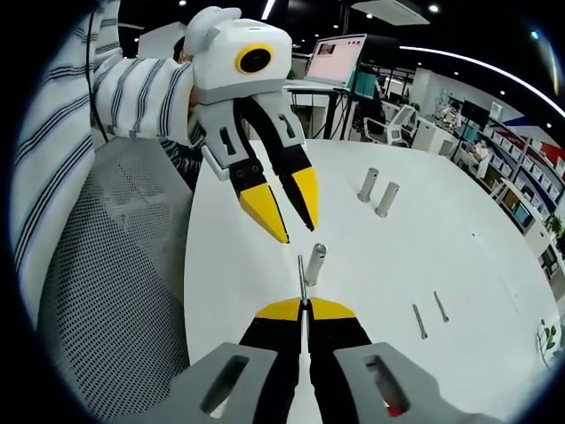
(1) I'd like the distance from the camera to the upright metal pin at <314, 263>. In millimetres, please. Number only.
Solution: 174
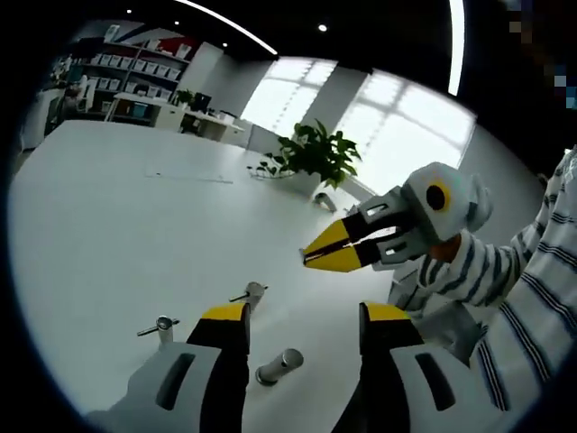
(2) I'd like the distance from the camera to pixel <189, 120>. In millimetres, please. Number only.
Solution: 2970
